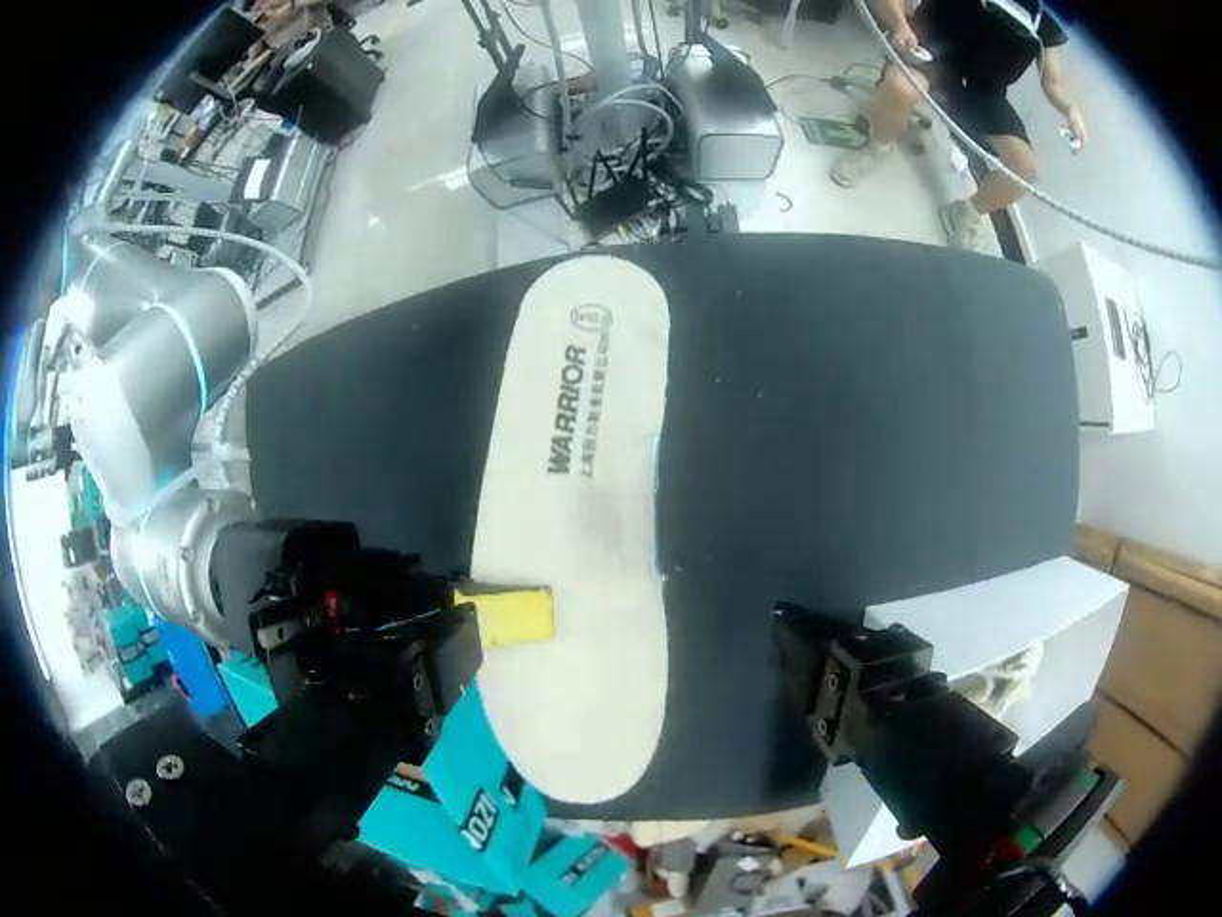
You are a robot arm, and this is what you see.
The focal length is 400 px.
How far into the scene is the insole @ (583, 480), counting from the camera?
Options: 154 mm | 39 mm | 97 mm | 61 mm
154 mm

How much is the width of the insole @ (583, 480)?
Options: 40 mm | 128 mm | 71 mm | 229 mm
71 mm

